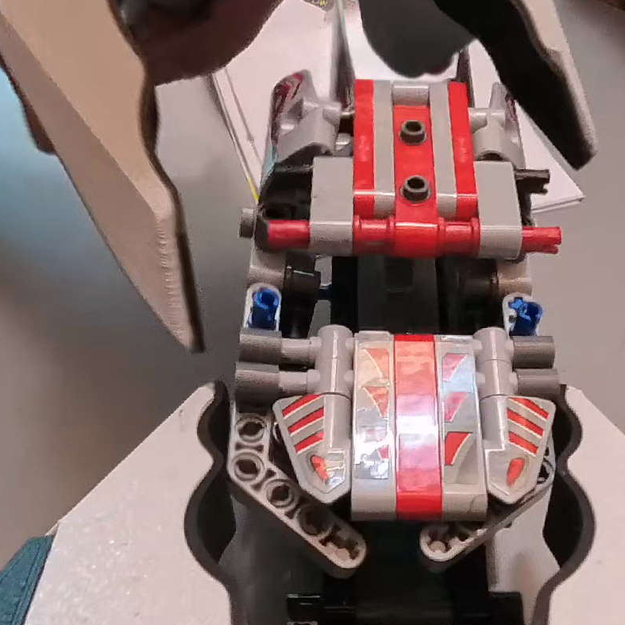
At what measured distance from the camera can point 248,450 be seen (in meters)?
0.119

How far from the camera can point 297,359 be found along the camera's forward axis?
0.125 m

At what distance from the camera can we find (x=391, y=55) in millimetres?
199

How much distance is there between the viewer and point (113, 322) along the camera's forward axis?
23.4cm

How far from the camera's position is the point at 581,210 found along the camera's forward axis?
262 millimetres
